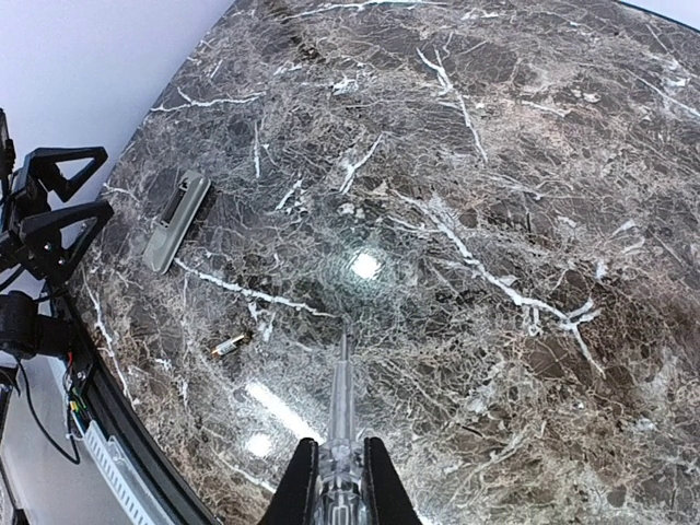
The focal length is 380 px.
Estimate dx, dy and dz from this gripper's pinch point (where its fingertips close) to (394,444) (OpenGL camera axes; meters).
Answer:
(0.041, -0.087, -0.169)

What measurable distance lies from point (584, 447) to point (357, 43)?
1.556 ft

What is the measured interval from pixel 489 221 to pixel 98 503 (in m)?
0.595

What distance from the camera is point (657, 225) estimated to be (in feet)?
0.720

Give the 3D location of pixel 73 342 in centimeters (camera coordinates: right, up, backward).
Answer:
(-41.3, -12.3, -47.3)

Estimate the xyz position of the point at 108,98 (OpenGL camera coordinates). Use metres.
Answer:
(-0.422, 0.301, -0.551)

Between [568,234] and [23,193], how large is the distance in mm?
452

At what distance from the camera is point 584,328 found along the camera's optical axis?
229 mm

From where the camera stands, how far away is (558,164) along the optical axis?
0.269m

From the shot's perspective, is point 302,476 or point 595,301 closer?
point 302,476

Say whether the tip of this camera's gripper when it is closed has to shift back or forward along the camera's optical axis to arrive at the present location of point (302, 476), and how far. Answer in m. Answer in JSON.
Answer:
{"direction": "back", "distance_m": 0.021}

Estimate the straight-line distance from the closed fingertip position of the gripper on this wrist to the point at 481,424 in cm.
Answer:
19.1

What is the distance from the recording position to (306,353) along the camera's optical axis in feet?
1.040

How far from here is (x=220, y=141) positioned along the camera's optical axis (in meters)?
0.456

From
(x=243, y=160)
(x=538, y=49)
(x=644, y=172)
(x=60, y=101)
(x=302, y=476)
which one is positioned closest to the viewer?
(x=302, y=476)

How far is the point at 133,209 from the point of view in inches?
19.86

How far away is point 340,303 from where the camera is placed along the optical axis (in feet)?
1.041

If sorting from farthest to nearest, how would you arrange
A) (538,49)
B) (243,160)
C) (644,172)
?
(243,160)
(538,49)
(644,172)

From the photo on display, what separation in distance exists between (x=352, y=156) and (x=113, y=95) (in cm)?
51.2

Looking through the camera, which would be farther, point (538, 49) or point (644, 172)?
point (538, 49)

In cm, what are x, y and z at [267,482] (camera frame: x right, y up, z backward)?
(-6.5, -19.7, -29.4)

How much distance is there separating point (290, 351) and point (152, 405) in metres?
0.202

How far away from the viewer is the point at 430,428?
0.256 meters

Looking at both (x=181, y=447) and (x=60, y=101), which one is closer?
(x=181, y=447)

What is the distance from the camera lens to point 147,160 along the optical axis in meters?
0.531

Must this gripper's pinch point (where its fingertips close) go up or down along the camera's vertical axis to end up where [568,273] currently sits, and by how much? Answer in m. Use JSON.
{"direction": "up", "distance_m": 0.044}

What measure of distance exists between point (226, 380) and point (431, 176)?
0.270m
